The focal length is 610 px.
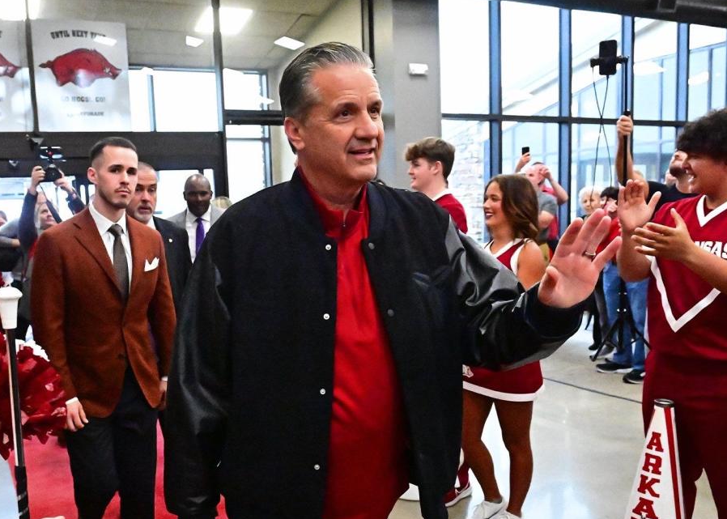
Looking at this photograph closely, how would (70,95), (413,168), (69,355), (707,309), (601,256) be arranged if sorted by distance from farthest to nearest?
1. (70,95)
2. (413,168)
3. (69,355)
4. (707,309)
5. (601,256)

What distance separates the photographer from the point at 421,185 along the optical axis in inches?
125

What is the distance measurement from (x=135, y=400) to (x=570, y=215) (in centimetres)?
779

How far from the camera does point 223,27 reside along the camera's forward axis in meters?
6.81

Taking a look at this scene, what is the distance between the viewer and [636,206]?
6.73 ft

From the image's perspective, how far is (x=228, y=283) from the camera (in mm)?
1312

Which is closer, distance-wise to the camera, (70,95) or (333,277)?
(333,277)

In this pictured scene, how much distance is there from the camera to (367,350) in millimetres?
1299

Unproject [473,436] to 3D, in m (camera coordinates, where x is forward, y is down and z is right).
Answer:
(2.69, 0.77, 0.48)

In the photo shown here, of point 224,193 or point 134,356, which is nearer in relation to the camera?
point 134,356

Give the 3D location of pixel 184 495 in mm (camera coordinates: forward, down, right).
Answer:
(1309, 500, -379)

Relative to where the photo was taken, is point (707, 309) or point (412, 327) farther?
point (707, 309)

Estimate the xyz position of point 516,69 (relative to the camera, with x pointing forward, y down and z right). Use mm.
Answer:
(8428, -2613, 2108)

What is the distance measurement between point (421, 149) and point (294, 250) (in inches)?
79.9

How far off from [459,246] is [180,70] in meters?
5.99

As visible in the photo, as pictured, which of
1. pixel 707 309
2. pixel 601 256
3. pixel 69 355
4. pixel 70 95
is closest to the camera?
pixel 601 256

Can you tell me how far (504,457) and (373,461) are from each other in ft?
8.02

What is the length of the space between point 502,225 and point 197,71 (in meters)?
5.03

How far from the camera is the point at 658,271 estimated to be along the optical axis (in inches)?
81.2

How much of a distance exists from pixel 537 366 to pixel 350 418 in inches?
60.6

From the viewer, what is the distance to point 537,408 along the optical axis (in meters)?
4.37

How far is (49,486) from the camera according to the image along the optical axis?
3273 mm

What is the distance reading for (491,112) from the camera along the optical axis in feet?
27.1
